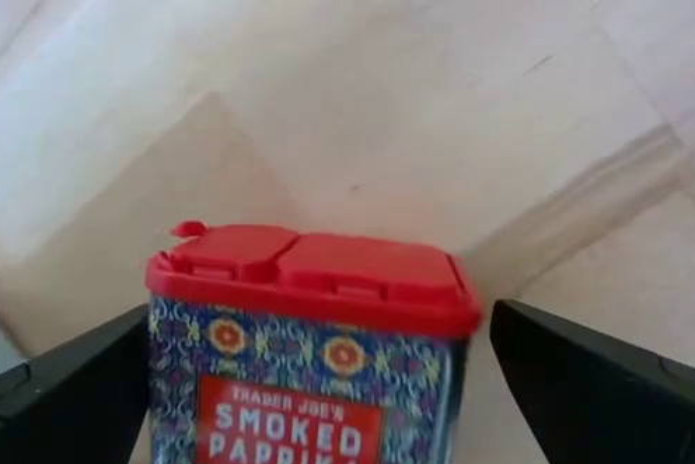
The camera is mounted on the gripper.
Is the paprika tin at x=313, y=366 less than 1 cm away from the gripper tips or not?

No.

